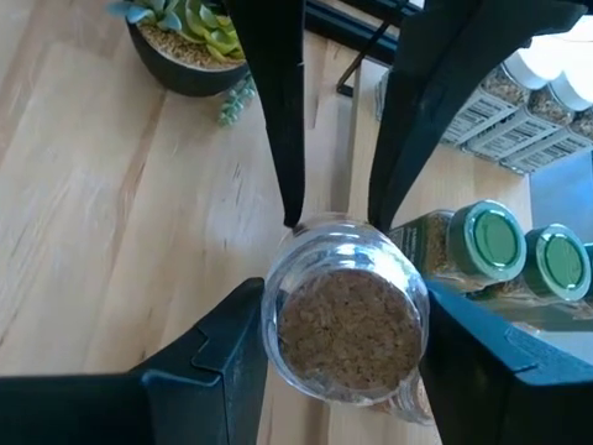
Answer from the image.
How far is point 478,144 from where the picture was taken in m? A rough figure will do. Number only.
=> 0.35
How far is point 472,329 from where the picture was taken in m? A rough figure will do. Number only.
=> 0.07
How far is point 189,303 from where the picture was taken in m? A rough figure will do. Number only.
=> 0.29
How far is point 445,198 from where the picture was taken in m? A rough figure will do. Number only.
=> 0.35
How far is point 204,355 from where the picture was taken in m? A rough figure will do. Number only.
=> 0.06
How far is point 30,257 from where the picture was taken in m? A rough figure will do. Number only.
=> 0.26
